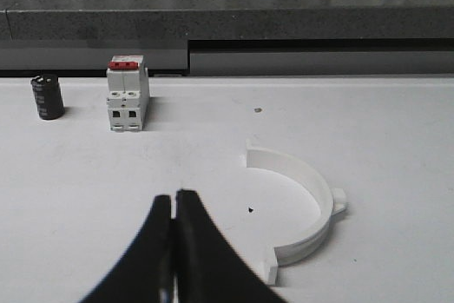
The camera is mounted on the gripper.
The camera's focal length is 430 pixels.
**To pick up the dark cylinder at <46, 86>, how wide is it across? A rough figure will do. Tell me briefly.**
Measured across, the dark cylinder at <46, 86> comes to 3 cm.

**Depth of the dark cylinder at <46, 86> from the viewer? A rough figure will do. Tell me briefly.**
The z-distance from the camera to the dark cylinder at <46, 86> is 48 cm.

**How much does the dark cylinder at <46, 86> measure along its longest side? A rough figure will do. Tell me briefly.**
The span of the dark cylinder at <46, 86> along its longest direction is 5 cm.

